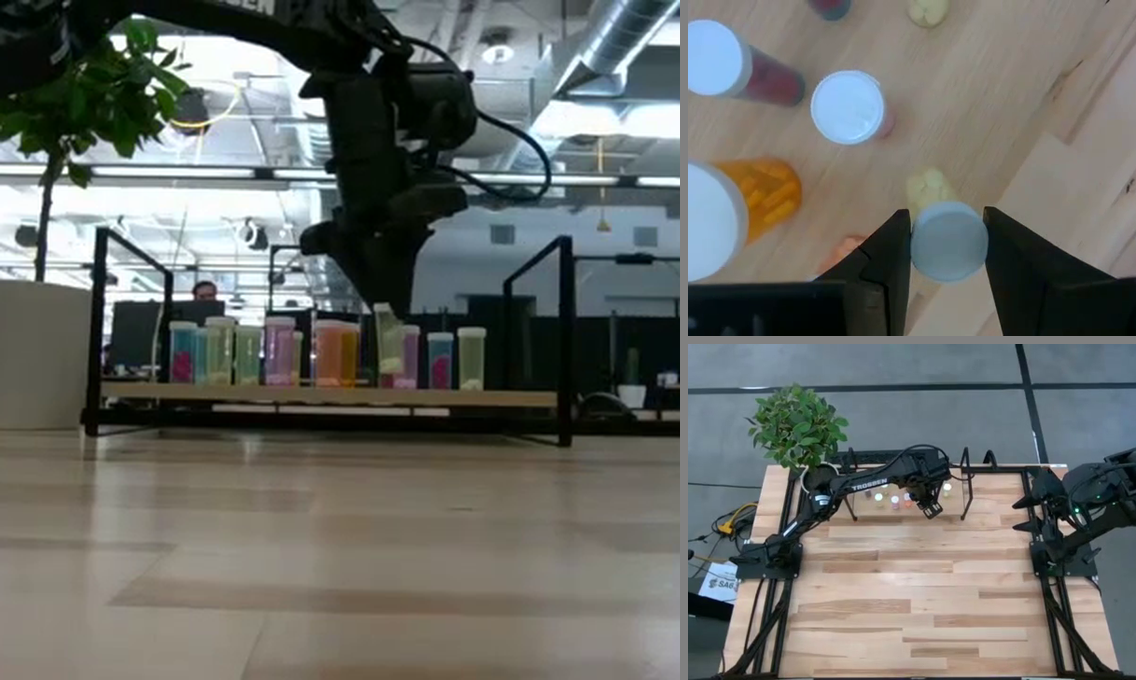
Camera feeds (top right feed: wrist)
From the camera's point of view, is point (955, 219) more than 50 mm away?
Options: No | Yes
Yes
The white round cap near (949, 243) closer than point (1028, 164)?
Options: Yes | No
Yes
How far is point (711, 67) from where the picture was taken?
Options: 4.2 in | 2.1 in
4.2 in
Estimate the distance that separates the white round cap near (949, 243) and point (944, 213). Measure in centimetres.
1.0 cm.
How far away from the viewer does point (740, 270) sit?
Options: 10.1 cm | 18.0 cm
18.0 cm
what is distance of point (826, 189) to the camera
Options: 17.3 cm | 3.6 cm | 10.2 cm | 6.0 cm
17.3 cm
